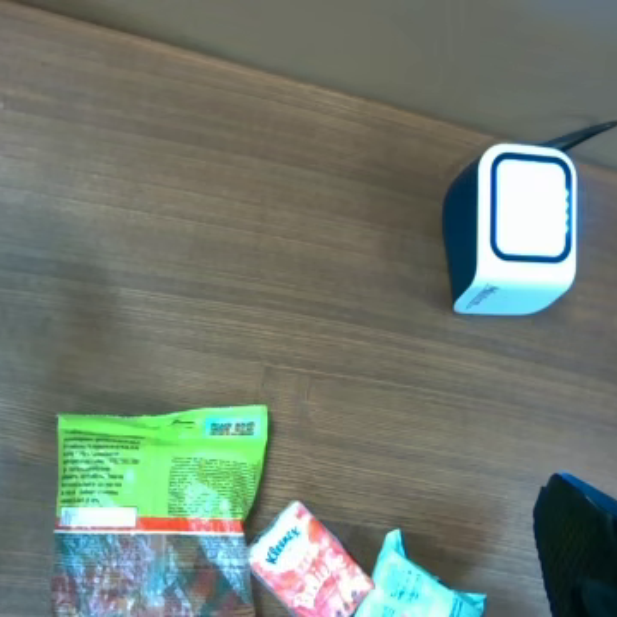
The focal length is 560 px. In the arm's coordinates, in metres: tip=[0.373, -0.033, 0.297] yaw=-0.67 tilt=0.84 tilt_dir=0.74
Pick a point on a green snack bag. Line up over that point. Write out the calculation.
Green snack bag: at (160, 472)
Going straight down, the gripper lands at: (176, 519)
Gap right in the image ≈ -0.012 m
Gap up in the image ≈ 0.028 m
Image right, in the arm's axes = (cos(yaw), sin(yaw)) = (cos(-0.67), sin(-0.67)) = (0.784, -0.621)
Image up, in the arm's axes = (-sin(yaw), cos(yaw)) = (0.621, 0.784)
Move = gap right × image right + gap up × image up = -0.012 × (0.784, -0.621) + 0.028 × (0.621, 0.784) = (0.008, 0.029) m
Goal = tip + move = (0.373, -0.033) + (0.008, 0.029) = (0.381, -0.004) m
Distance to move = √(0.008² + 0.029²) = 0.030 m
Lined up already (within 0.02 m)? 0.030 ≥ 0.02, so no
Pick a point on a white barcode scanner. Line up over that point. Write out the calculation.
White barcode scanner: at (509, 203)
Going straight down, the gripper lands at: (176, 519)
Gap right in the image ≈ 0.238 m
Gap up in the image ≈ 0.232 m
Image right, in the arm's axes = (cos(yaw), sin(yaw)) = (cos(-0.67), sin(-0.67)) = (0.784, -0.621)
Image up, in the arm's axes = (-sin(yaw), cos(yaw)) = (0.621, 0.784)
Move = gap right × image right + gap up × image up = 0.238 × (0.784, -0.621) + 0.232 × (0.621, 0.784) = (0.331, 0.034) m
Goal = tip + move = (0.373, -0.033) + (0.331, 0.034) = (0.704, 0.001) m
Distance to move = √(0.331² + 0.034²) = 0.333 m
Lined up already (within 0.02 m)? 0.333 ≥ 0.02, so no
